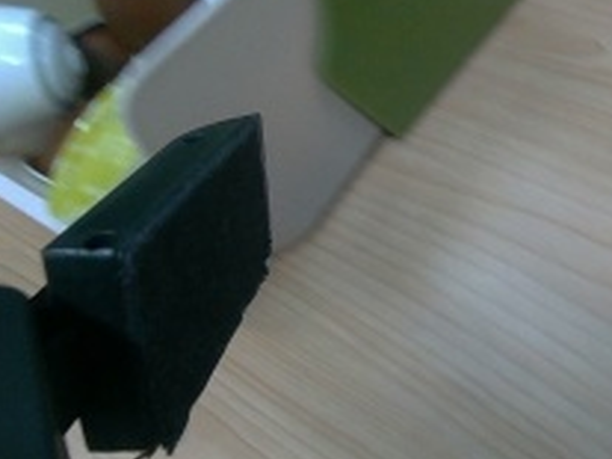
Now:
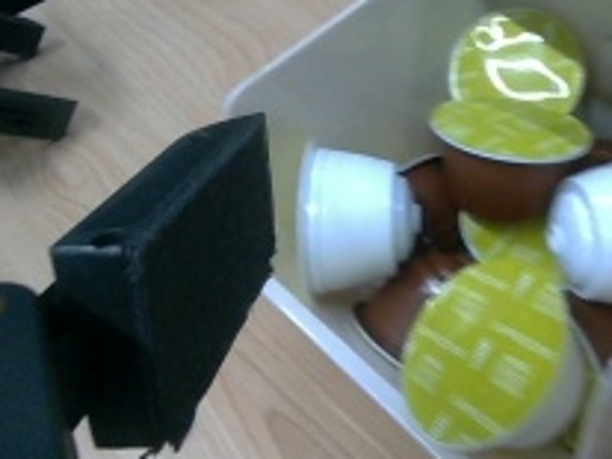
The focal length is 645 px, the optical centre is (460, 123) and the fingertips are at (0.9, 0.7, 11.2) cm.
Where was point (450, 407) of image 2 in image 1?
[76, 193]
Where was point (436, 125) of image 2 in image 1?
out of view
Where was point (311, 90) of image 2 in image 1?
out of view
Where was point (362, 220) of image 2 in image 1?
out of view
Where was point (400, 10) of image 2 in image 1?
out of view
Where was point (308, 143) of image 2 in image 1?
out of view
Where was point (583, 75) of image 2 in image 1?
out of view
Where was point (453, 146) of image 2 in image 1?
out of view
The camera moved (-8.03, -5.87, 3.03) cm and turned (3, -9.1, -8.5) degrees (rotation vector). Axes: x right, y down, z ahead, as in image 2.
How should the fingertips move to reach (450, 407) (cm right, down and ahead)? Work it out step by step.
Same point in image 1: (76, 193)
Lens distortion: small
With the camera's turn undone = (76, 193) rotated by (-3, 9.1, 8.5) degrees = (194, 174)
Parallax in x = 194 - 450 = -256 px
Pixels from centre = 194 - 460 = -266 px
Depth = (focal length * move right - pixels from centre * move ahead) / parallax = (645 * (-8.03) - (-266) * 3.03) / (-256) = (-5179.35 - (-805.98)) / (-256) = -4373.37 / (-256) = 17.1 cm
Right of the camera = (x - centre x) * depth / focal length = (450 - 460) * 17.1 / 645 = -0.3 cm
Down from the camera = (y - centre y) * depth / focal length = (407 - 123) * 17.1 / 645 = 7.5 cm
Offset = (right, down, depth) - fingertips = (-0.3, 7.5, 17.1) - (0.9, 0.7, 11.2) = (-1.2, 6.8, 5.9) cm
Between the fingers? no
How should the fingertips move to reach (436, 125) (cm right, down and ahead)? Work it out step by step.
Same point in image 1: out of view, so can't triangulate
Depth by eye: about 21.1 cm
Right of the camera = (x - centre x) * depth / focal length = (436 - 460) * 21.1 / 645 = -0.8 cm
Down from the camera = (y - centre y) * depth / focal length = (125 - 123) * 21.1 / 645 = 0.1 cm
Offset = (right, down, depth) - fingertips = (-0.8, 0.1, 21.1) - (0.9, 0.7, 11.2) = (-1.7, -0.6, 9.9) cm
Between the fingers? no
